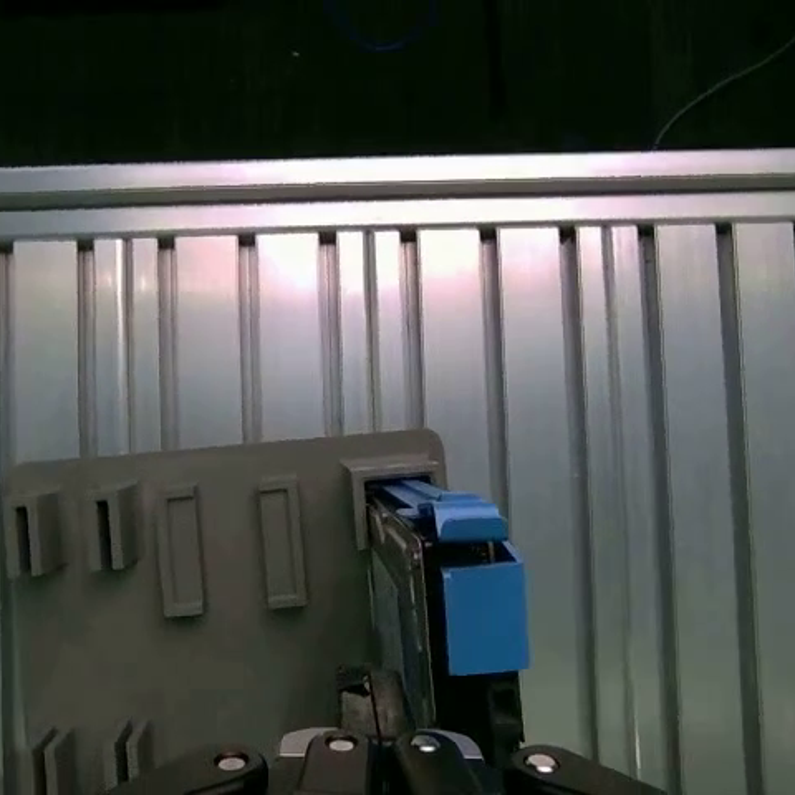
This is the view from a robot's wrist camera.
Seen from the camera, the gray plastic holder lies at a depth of 0.30m.
